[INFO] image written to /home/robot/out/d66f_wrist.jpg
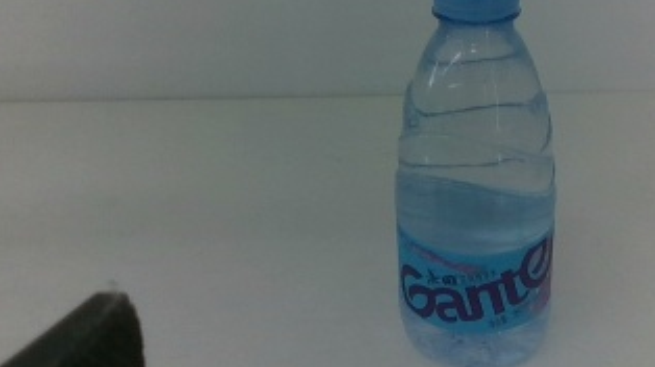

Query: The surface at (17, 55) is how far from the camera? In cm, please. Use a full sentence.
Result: The distance from the camera to the surface at (17, 55) comes out to 65.8 centimetres.
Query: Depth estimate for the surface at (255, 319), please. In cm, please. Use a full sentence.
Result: The photo places the surface at (255, 319) at a depth of 43.5 centimetres.
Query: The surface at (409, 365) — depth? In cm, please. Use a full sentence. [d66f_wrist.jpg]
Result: From the lens, the surface at (409, 365) is about 40.2 centimetres away.
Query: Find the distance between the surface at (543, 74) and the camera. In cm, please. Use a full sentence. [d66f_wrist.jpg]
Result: Looking through the camera, the surface at (543, 74) is about 64.2 centimetres away.
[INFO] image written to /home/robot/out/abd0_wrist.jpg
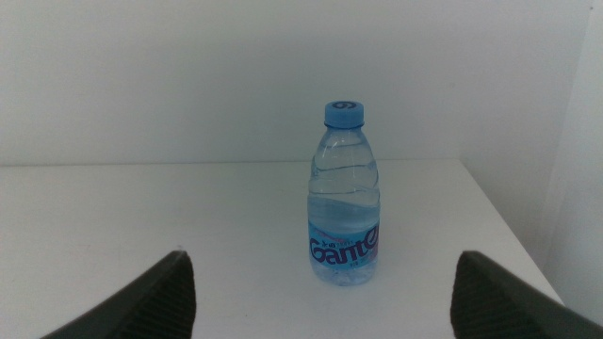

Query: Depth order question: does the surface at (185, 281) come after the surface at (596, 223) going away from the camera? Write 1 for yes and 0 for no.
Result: 0
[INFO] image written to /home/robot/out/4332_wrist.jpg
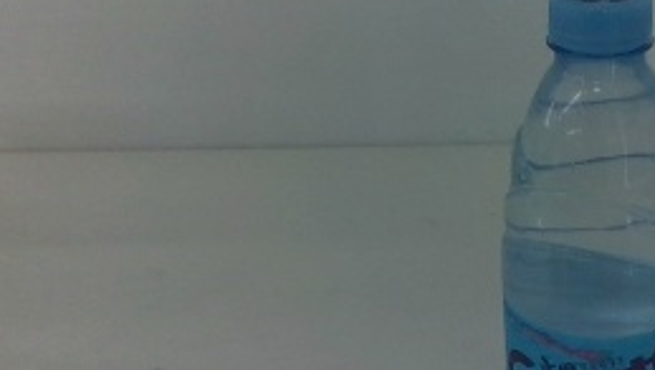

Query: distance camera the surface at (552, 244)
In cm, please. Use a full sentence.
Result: The depth of the surface at (552, 244) is 35.2 centimetres.
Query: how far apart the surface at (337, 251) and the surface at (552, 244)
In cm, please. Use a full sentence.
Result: distance from the surface at (337, 251) to the surface at (552, 244) is roughly 21.0 centimetres
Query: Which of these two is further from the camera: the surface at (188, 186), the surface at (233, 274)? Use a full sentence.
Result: Between the surface at (188, 186) and the surface at (233, 274), the more distant from the lens is the surface at (188, 186).
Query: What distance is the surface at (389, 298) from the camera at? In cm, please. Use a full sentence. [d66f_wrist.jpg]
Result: From the lens, the surface at (389, 298) is about 44.5 centimetres away.
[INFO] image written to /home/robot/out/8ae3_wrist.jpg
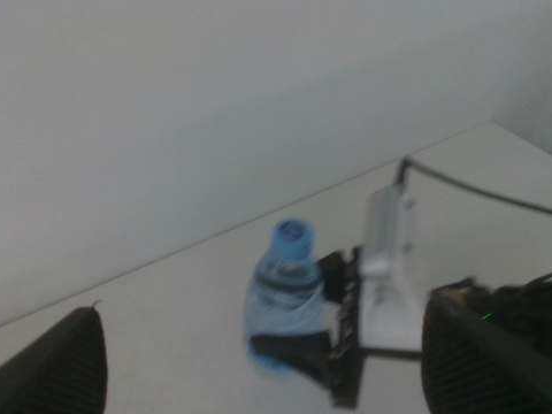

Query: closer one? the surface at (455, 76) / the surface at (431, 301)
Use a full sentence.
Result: Looking at the surface at (455, 76) and the surface at (431, 301), the camera sits closer to the surface at (431, 301).
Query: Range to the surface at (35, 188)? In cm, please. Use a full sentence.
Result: From where the picture was taken, the surface at (35, 188) is about 50.2 centimetres away.
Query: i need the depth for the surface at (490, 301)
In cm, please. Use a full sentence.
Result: From the lens, the surface at (490, 301) is about 37.2 centimetres away.
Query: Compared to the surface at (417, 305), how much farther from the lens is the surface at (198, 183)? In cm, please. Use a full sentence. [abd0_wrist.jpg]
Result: Along the depth axis, the surface at (198, 183) lies beyond the surface at (417, 305) by 23.2 centimetres.
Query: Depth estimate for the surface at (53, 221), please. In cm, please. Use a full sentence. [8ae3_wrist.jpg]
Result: The distance from the camera to the surface at (53, 221) comes out to 53.5 centimetres.
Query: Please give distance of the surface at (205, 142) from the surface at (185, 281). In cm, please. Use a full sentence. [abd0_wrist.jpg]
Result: The Euclidean distance from the surface at (205, 142) to the surface at (185, 281) measures 55.5 centimetres.
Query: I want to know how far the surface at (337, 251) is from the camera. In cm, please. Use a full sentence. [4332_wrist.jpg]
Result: The estimated depth of the surface at (337, 251) from the camera is 55.1 centimetres.
